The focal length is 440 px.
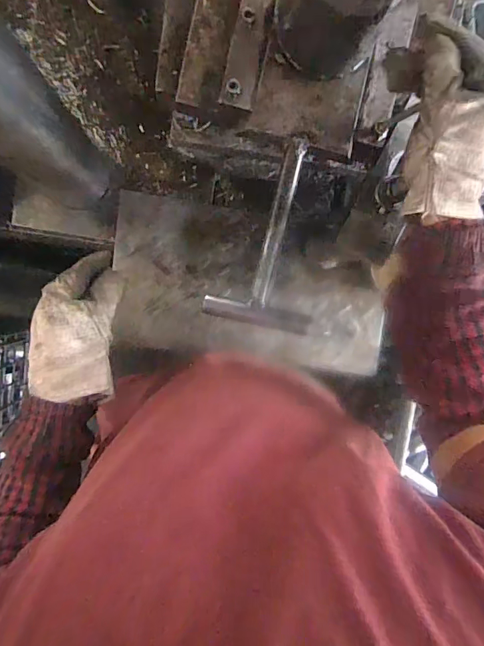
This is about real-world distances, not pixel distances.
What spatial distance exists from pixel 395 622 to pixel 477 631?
0.042m

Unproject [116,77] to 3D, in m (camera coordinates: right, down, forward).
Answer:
(-0.212, -0.412, 0.735)

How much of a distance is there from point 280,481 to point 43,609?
0.158 meters

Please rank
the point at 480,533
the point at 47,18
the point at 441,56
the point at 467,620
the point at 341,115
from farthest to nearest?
the point at 47,18
the point at 341,115
the point at 441,56
the point at 480,533
the point at 467,620

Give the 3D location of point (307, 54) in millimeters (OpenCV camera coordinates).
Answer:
(75, -306, 500)

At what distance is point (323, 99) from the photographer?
0.510m

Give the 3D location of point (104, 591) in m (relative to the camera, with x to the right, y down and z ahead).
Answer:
(-0.076, 0.148, 0.242)

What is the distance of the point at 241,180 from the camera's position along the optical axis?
0.744 metres

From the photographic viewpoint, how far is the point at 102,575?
0.251 metres

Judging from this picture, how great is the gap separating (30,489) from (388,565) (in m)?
0.348

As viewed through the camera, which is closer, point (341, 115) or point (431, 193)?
point (431, 193)

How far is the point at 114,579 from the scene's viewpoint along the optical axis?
0.246m

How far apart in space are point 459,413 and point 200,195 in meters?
0.527

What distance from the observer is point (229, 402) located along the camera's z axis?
406 millimetres

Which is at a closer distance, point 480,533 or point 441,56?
point 480,533

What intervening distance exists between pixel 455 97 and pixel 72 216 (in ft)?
1.953

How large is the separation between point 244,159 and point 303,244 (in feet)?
0.562

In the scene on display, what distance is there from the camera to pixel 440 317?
42.8cm

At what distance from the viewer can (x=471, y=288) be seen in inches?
16.29

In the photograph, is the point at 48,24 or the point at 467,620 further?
the point at 48,24

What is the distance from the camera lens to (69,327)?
46.7 centimetres

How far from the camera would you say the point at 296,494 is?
292 millimetres

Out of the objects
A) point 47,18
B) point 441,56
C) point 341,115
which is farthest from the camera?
point 47,18
